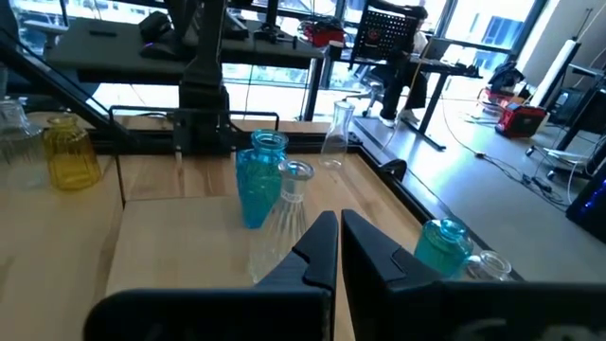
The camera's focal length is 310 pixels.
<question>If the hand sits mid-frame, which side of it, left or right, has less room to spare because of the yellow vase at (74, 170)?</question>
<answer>left</answer>
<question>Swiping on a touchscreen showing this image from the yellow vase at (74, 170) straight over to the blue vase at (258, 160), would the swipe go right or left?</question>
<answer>right</answer>
